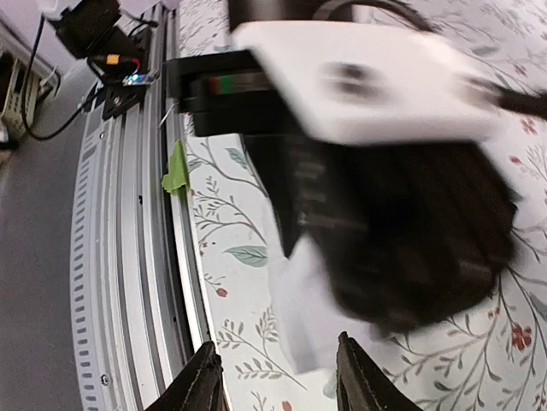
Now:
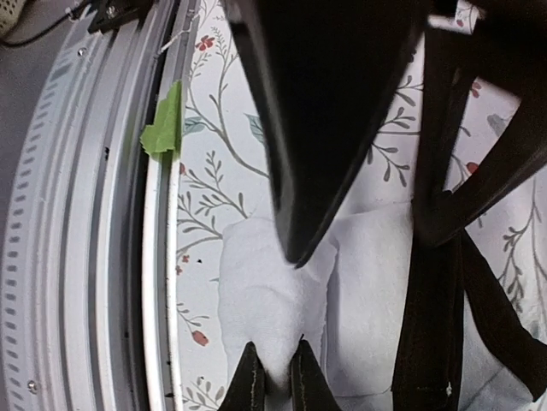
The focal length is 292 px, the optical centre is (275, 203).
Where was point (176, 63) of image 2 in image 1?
[174, 128]
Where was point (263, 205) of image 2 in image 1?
[246, 198]
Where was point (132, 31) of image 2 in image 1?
[136, 112]
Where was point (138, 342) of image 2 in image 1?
[184, 321]
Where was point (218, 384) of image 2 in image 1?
[238, 321]
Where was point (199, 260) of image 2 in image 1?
[213, 243]
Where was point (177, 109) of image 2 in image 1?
[182, 158]
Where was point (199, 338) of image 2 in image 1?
[221, 293]
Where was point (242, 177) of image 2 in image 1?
[230, 186]
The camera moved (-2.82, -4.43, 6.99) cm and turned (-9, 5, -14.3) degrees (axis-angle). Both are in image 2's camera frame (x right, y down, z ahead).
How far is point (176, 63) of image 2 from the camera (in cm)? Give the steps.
In image 1: (174, 128)
Lens distortion: too large to triangulate
Depth by eye ~ 19.5 cm
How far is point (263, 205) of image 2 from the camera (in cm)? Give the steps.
In image 1: (246, 198)
Lens distortion: small
With the camera's turn undone = (246, 198) rotated by (9, -5, 14.3) degrees = (227, 141)
Shift in y = 141 - 205 = -64 px
Pixels from centre = 141 - 203 = -62 px
Depth = (focal length * move down - pixels from centre * move ahead) / shift = (292 * (-4.43) - (-62) * 6.99) / (-64) = (-1293.56 - (-433.38)) / (-64) = -860.18 / (-64) = 13.4 cm
